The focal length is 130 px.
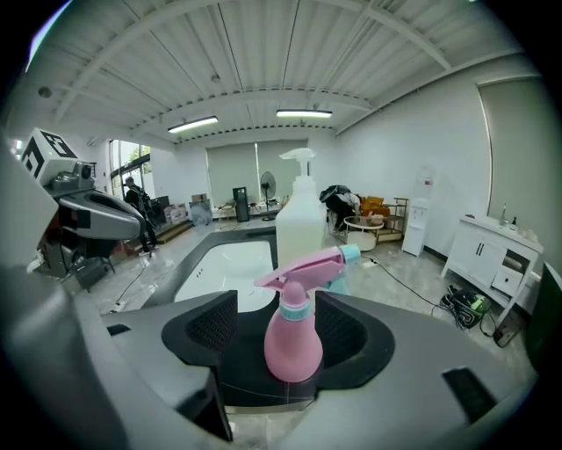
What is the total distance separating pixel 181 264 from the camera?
47.6cm

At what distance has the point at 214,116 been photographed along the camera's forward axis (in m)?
2.06

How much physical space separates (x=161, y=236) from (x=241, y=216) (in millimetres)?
2279

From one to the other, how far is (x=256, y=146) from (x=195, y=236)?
126.90 inches

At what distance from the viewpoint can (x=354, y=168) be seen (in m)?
3.33

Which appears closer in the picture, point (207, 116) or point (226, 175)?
point (207, 116)

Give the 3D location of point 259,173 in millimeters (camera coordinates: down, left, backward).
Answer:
(-1684, 678, -4094)

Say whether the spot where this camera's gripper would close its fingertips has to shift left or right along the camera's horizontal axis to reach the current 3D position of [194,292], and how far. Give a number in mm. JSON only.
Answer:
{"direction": "left", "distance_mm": 281}

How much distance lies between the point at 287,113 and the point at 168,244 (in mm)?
3811

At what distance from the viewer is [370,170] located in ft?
9.01

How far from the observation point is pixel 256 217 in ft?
14.20

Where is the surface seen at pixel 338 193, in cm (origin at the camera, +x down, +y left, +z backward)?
(-57.6, -105.1, -225.2)

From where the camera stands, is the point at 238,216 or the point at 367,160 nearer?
the point at 367,160

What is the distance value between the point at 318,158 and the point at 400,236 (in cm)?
331.9

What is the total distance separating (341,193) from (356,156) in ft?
6.18

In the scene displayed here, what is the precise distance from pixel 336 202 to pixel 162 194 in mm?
5526

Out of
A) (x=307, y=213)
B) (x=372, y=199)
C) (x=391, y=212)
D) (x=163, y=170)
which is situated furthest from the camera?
(x=163, y=170)

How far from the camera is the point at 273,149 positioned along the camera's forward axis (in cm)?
391.1

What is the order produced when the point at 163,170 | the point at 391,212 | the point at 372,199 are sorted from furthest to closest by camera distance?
the point at 163,170, the point at 372,199, the point at 391,212

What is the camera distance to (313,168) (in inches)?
161.61

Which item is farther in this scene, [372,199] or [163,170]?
[163,170]

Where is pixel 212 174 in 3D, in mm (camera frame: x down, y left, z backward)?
(-1674, 2234, -3900)

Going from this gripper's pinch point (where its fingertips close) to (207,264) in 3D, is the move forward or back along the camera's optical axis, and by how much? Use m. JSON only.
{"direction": "forward", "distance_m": 0.417}

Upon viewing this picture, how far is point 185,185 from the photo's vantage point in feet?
12.52

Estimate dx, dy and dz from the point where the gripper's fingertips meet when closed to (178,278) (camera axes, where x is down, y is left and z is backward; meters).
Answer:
(0.137, 0.360, -0.285)

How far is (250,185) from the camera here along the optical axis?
163.48 inches

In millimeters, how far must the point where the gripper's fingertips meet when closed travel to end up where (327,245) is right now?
2262
